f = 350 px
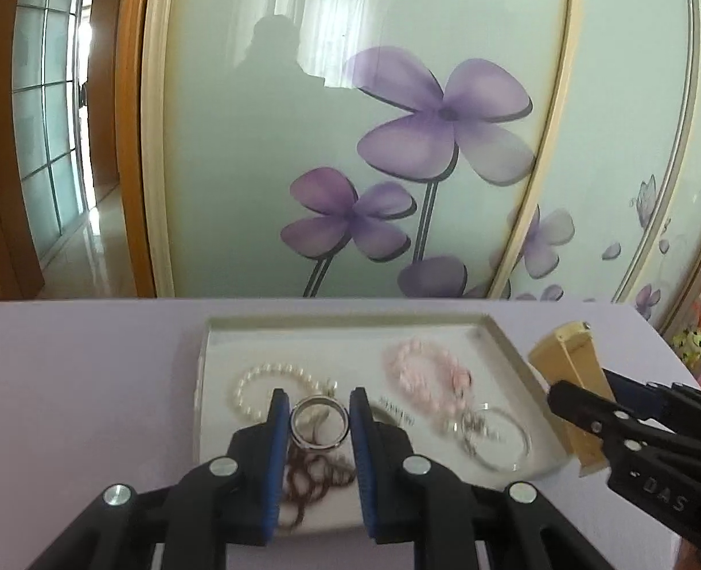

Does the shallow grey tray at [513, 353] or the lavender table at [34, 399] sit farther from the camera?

the shallow grey tray

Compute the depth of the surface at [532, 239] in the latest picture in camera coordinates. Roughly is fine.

898 mm

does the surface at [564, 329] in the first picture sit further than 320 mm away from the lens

no

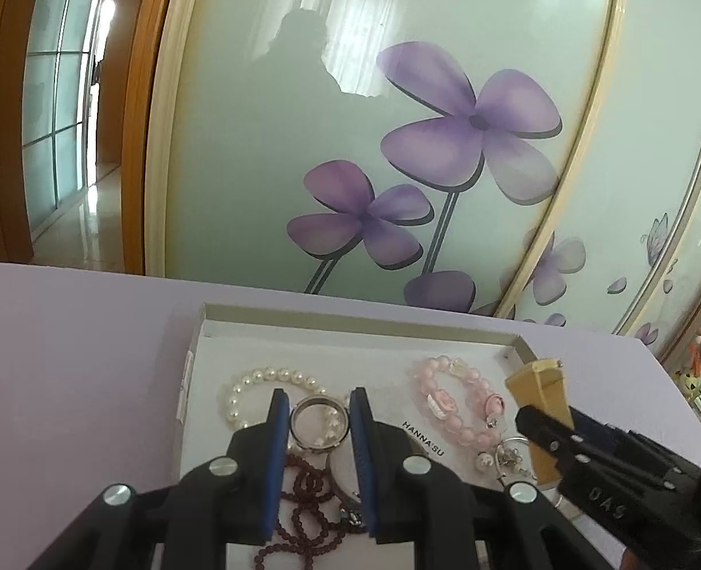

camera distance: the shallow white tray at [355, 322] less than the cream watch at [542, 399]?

no

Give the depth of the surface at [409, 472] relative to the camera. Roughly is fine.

72 mm

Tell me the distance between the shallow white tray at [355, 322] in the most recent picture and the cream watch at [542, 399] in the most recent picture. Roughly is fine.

152 mm

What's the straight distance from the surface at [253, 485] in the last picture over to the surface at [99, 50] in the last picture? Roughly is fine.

3497 mm

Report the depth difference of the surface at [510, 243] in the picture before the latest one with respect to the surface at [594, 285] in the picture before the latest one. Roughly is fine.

-280 mm

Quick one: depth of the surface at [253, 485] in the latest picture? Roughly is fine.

68 mm

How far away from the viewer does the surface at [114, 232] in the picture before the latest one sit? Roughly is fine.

1990 mm

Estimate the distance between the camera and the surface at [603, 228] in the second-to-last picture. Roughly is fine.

950 mm

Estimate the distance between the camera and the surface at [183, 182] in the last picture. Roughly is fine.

545 mm

